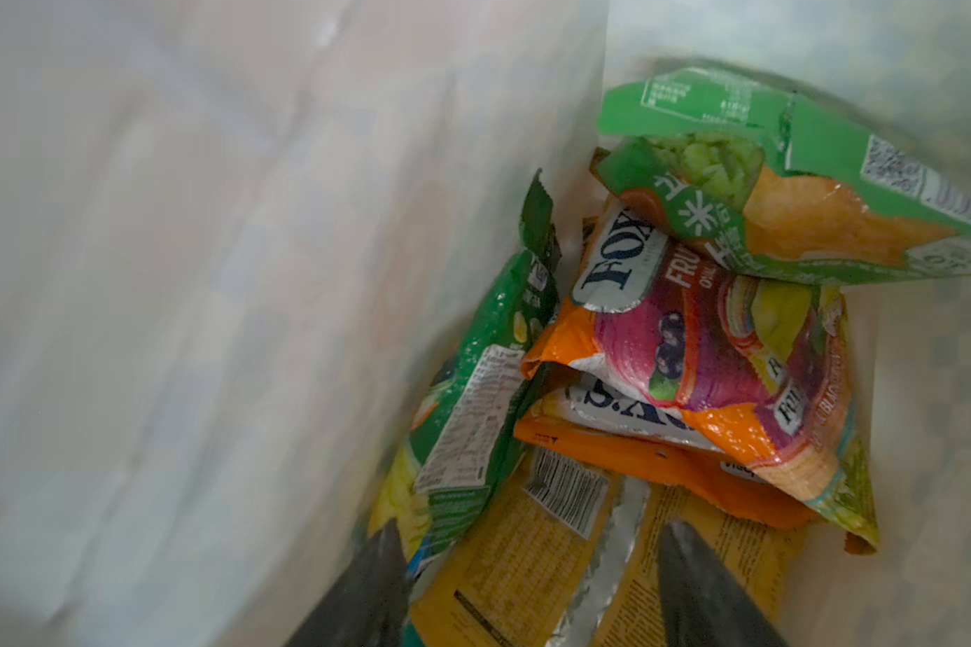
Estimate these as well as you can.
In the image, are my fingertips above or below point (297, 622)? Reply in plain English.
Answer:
The fingertips appear above point (297, 622) in the image.
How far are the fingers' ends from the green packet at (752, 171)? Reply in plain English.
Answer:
11.6 cm, roughly.
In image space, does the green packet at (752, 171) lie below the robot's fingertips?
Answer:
No.
